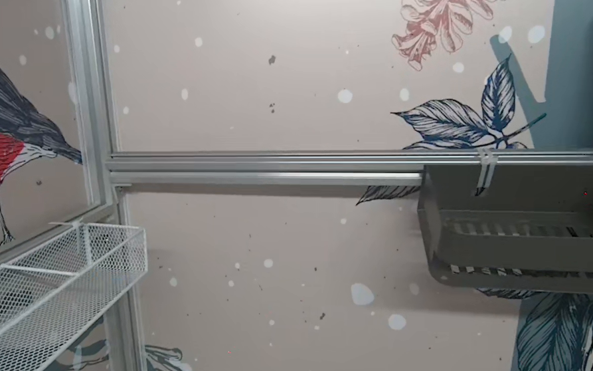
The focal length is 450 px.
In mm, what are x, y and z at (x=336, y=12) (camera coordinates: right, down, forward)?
(41, -187, 570)

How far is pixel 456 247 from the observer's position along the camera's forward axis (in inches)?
17.23

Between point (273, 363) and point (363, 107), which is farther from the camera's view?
point (273, 363)

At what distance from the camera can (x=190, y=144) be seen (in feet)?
1.97

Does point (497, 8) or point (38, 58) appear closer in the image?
point (38, 58)

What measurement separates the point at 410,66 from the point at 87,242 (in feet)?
1.40

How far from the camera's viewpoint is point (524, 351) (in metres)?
0.63

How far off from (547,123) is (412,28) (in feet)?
0.62

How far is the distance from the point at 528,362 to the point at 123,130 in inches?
24.48

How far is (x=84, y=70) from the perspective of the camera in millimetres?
556

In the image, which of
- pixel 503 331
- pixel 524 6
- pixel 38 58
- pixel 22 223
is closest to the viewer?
pixel 22 223

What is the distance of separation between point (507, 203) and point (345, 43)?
0.25 m

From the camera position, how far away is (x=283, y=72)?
58.2 cm

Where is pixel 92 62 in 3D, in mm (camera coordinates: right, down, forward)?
(-259, -144, 555)

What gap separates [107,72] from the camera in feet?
1.92

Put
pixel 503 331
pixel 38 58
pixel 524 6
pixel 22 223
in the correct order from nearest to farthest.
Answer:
1. pixel 22 223
2. pixel 38 58
3. pixel 524 6
4. pixel 503 331

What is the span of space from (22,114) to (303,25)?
0.34 metres

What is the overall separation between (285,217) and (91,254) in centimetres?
25.7

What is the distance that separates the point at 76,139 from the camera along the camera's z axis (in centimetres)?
55.9

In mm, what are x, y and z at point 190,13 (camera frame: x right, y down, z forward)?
(-136, -196, 571)

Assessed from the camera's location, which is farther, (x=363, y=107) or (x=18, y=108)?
(x=363, y=107)

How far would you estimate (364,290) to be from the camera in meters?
0.63

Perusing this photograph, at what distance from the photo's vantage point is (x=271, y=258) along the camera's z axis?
0.63 metres
